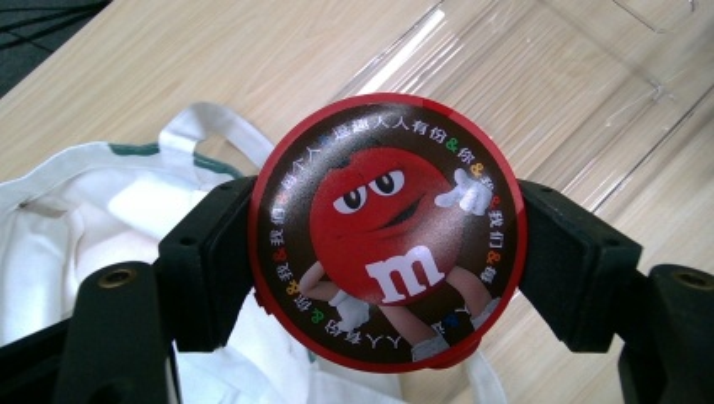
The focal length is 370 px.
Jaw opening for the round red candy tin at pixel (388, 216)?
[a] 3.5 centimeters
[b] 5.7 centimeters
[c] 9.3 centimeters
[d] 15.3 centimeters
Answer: b
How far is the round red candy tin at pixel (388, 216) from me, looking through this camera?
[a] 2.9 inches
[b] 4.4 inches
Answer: a
